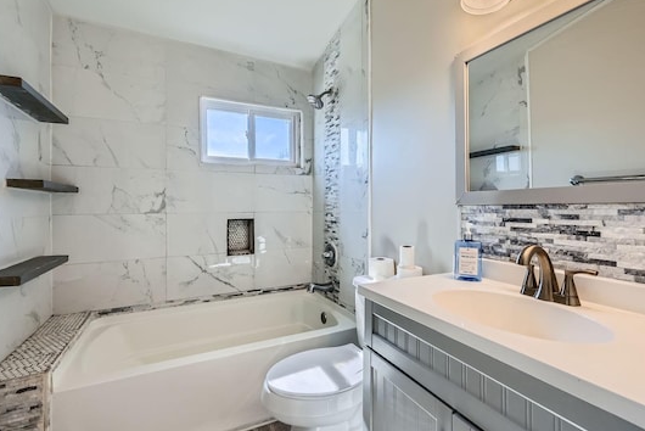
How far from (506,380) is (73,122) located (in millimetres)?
2709

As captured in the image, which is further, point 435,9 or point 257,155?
point 257,155

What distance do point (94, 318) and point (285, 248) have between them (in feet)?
4.54

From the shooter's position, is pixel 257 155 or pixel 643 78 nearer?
pixel 643 78

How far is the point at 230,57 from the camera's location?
2522 millimetres

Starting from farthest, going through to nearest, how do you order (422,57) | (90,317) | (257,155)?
(257,155), (90,317), (422,57)

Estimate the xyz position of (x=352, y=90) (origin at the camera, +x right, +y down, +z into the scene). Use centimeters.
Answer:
(21, -88, 214)

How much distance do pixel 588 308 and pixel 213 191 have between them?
92.4 inches

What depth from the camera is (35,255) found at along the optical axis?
1.88m

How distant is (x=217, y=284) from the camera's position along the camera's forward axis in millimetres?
2538

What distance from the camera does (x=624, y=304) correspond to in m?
0.78

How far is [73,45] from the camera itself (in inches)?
83.6

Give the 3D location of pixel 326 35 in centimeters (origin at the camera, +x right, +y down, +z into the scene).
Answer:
(4, -139, 234)

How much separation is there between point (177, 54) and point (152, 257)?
1.54m

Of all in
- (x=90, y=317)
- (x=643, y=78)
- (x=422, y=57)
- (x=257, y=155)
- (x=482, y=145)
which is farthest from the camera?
(x=257, y=155)

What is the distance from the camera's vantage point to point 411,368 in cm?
85

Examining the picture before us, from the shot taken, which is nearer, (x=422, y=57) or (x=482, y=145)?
(x=482, y=145)

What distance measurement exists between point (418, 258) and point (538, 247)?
2.19ft

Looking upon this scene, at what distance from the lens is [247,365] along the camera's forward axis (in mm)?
1720

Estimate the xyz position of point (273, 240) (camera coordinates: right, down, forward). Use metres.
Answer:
(-0.42, 0.21, 2.71)

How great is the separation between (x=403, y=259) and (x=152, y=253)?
1857 mm

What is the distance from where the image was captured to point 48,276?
81.8 inches

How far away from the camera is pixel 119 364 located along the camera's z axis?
2.10 meters
